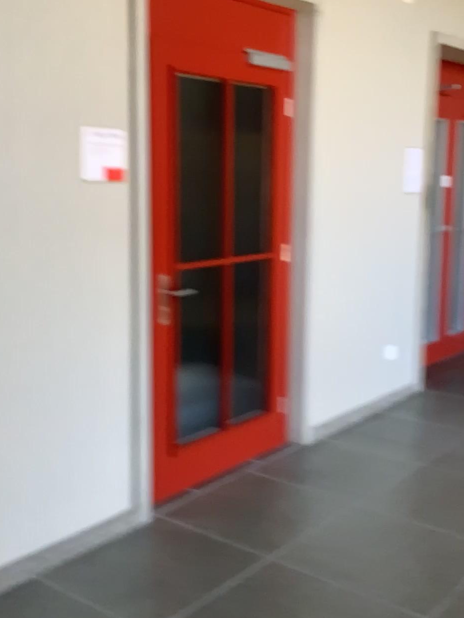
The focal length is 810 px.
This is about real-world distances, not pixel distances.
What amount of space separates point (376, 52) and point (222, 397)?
7.33 feet

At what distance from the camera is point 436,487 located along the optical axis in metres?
4.00

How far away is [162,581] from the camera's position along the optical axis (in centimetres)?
311

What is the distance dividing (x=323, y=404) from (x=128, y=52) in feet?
7.59

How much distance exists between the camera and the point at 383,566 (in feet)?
10.6

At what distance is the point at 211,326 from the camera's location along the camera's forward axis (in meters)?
4.32

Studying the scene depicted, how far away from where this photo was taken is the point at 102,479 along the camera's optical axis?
11.3 ft

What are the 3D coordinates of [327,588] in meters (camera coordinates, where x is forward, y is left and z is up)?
(3.06, -0.36, -1.05)

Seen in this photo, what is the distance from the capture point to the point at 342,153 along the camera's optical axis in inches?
178

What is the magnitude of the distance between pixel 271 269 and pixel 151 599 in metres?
2.05

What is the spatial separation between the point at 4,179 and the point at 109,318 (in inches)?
29.9

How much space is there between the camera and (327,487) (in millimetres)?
4011

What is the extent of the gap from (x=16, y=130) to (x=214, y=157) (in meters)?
1.45

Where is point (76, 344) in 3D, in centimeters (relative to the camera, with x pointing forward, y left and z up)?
(324, 62, -14)

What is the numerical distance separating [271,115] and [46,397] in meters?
2.02

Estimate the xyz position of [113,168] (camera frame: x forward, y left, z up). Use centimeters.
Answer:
(327, 48, 57)

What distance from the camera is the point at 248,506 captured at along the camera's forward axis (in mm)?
3782

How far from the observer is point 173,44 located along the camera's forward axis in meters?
3.55
